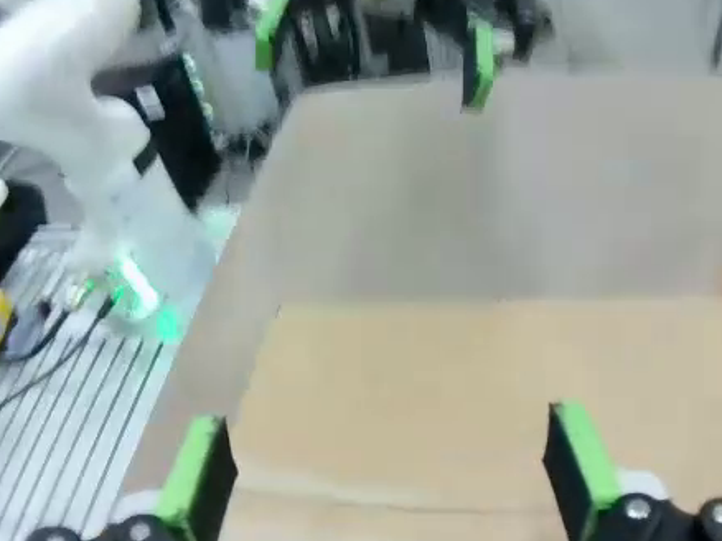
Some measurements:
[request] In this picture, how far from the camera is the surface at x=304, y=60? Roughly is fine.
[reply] 85 in
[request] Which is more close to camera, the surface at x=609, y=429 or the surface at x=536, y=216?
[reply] The surface at x=609, y=429
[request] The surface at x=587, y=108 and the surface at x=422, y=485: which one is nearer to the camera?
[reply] The surface at x=422, y=485
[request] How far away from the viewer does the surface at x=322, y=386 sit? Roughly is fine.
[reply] 12 in
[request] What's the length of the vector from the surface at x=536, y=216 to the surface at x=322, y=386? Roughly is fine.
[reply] 11 in
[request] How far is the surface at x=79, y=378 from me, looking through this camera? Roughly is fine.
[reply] 26 in
